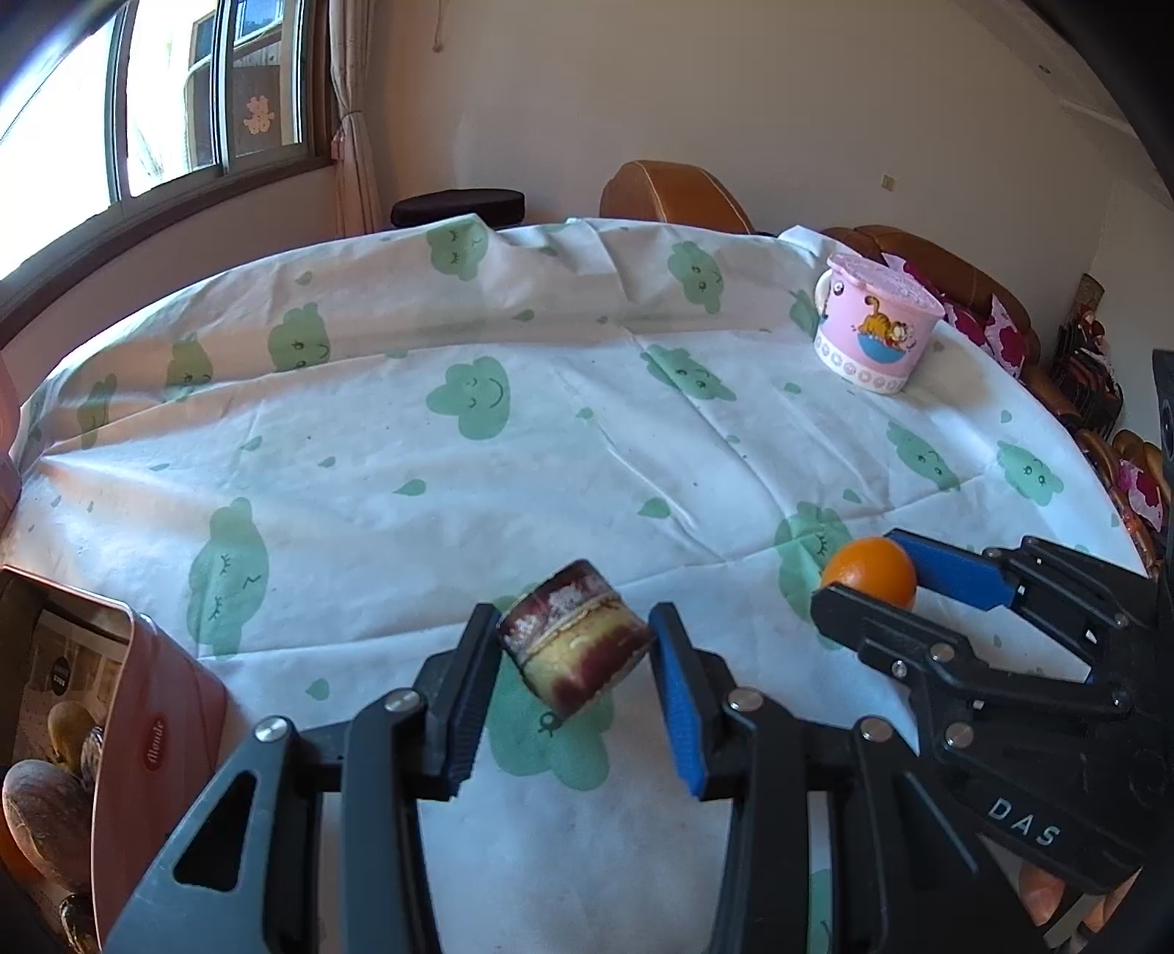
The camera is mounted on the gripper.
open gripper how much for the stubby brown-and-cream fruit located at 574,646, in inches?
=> 1.2in, roughly.
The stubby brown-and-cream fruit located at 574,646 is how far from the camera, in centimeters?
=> Roughly 9.5cm.
